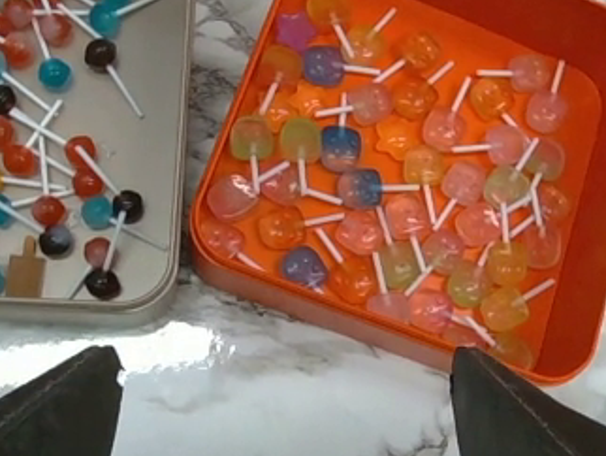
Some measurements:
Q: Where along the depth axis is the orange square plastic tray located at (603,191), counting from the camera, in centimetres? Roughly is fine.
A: 36cm from the camera.
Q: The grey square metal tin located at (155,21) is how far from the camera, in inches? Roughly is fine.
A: About 15in.
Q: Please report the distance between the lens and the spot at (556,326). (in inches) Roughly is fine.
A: Maybe 14in.
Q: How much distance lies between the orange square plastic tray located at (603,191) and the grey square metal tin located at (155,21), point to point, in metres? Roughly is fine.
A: Around 0.24m, point to point.
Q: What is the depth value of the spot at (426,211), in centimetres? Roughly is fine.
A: The spot at (426,211) sits about 37cm away.
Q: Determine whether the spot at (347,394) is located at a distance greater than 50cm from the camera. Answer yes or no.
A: no
